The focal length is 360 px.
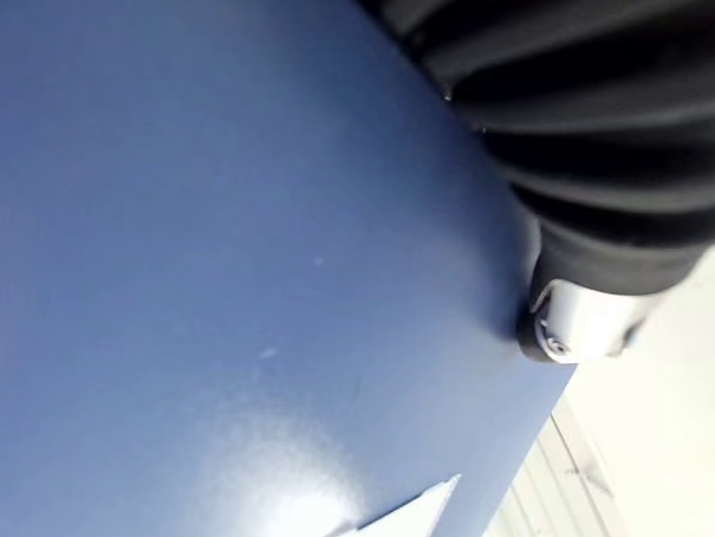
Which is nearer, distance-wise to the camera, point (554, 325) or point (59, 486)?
point (59, 486)

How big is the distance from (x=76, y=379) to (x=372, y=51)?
86mm

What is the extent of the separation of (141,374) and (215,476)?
0.061 m

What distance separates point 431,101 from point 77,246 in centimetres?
6.3

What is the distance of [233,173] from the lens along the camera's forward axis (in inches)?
2.45

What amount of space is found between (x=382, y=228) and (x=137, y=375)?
61mm

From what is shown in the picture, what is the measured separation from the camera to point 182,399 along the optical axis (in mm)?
71

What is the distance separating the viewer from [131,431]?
0.223 ft

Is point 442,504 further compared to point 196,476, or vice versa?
point 442,504

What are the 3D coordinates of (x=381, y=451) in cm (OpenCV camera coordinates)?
(0.8, 6.0, 11.6)

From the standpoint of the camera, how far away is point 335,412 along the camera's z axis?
107mm

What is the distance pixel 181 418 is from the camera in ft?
0.238

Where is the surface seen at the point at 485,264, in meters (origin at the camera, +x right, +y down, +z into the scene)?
(0.034, -0.001, 0.094)

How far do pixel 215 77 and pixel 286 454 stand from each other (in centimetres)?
12.0

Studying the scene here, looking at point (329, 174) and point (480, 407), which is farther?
point (480, 407)

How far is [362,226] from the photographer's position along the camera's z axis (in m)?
0.073

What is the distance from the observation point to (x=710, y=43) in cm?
4.0

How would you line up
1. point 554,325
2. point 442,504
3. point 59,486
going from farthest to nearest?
point 442,504
point 554,325
point 59,486

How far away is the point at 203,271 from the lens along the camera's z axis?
0.066 metres

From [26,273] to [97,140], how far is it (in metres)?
0.028

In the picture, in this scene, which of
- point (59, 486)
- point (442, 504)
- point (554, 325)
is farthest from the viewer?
point (442, 504)

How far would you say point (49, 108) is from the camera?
70 millimetres

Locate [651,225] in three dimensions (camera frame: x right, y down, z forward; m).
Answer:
(0.061, -0.009, 0.073)
